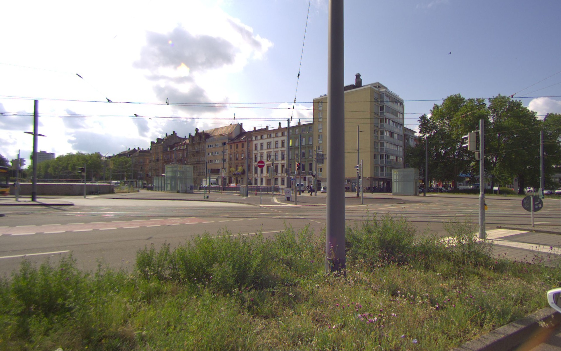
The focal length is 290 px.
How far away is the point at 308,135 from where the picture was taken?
75364mm

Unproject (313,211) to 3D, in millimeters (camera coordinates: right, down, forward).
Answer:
(1680, 1733, 15428)

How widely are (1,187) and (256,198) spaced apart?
21.6 m

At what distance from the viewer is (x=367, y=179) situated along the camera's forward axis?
63.8 meters

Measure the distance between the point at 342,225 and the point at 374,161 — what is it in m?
57.8

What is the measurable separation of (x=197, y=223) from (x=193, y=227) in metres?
0.97

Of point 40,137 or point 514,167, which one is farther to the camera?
point 514,167

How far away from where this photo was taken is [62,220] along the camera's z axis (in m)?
10.8

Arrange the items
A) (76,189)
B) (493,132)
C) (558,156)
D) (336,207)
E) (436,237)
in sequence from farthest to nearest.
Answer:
(558,156) → (493,132) → (76,189) → (336,207) → (436,237)

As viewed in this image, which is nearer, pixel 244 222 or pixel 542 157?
pixel 244 222

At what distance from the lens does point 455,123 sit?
56.2m

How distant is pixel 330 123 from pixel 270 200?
168 feet

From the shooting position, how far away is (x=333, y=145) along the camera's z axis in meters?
69.9

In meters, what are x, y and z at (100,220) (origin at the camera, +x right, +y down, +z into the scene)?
(-6.89, 1.56, 10.89)

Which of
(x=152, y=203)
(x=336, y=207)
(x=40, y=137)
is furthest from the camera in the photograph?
(x=40, y=137)

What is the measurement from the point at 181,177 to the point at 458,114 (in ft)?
171

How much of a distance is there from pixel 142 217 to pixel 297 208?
8559 mm

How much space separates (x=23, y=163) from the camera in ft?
74.3

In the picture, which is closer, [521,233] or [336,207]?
[521,233]

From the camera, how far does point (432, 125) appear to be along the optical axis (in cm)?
6408

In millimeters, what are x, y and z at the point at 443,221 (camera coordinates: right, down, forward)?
(6691, 1742, 11939)

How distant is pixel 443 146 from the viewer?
60152 millimetres

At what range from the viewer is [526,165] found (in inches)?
2340
